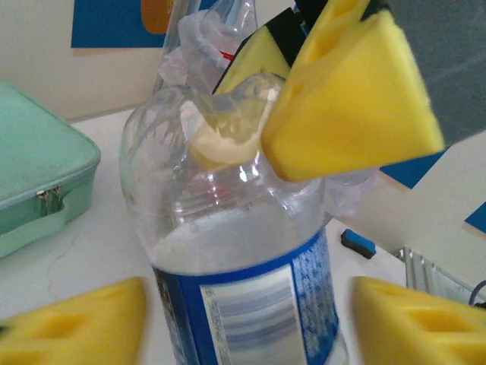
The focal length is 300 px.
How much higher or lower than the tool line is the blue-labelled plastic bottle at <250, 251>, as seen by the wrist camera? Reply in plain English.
The TCP, moving up or down in the tool frame to center on the blue-labelled plastic bottle at <250, 251>, needs to go 0.9 inches up.

